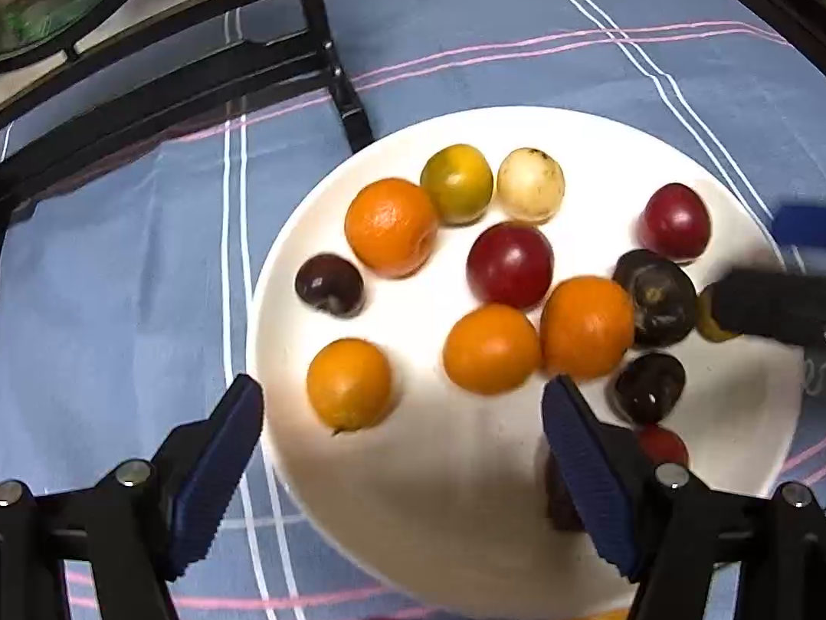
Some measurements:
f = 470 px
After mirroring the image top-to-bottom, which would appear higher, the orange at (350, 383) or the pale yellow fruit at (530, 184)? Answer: the orange
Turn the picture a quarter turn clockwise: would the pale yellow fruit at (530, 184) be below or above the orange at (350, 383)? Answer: below
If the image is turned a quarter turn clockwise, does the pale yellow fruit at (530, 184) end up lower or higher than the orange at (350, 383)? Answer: lower
